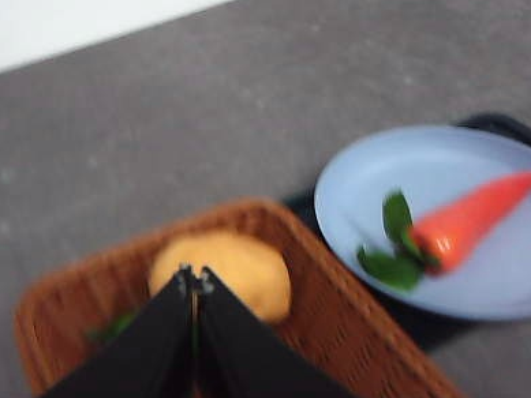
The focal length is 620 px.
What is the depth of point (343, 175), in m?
0.526
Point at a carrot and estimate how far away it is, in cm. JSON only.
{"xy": [447, 233], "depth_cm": 43.4}
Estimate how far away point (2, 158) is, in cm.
61.4
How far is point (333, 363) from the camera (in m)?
0.384
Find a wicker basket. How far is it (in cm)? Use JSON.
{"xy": [337, 326], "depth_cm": 38.2}
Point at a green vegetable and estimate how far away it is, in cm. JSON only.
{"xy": [397, 270], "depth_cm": 43.7}
